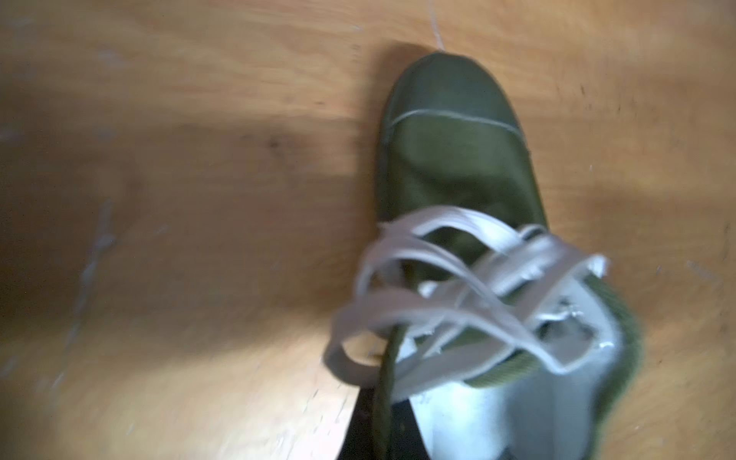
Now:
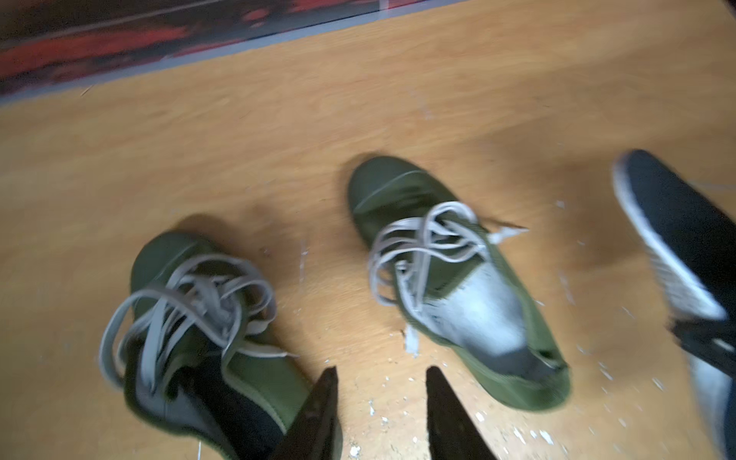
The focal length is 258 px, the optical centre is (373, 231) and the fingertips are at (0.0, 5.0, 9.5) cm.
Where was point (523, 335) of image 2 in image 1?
[502, 448]
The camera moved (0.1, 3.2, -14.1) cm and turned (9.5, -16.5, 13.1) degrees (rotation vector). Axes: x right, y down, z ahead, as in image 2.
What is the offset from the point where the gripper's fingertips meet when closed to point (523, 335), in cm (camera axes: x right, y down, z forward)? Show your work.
In image 1: (502, 448)
Lens distortion: small
Corrected for the turn = (502, 448) rotated by (-9.5, 16.5, -13.1) degrees = (742, 553)
Parallax in x = 742 - 523 = 219 px
Pixels from centre = 742 - 373 = 369 px
Depth = (focal length * move right - pixels from centre * move ahead) / parallax = (258 * 0.1 - 369 * (-14.1)) / 219 = (25.8 - (-5202.9)) / 219 = 5228.7 / 219 = 23.9 cm
Right of the camera: about 13.9 cm
Down from the camera: about 9.0 cm
Offset = (right, down, depth) - fingertips = (13.9, 9.0, 23.9) - (0.0, 5.0, 9.5) = (13.9, 4.0, 14.4) cm
Would the fingertips close on that exact spot? no
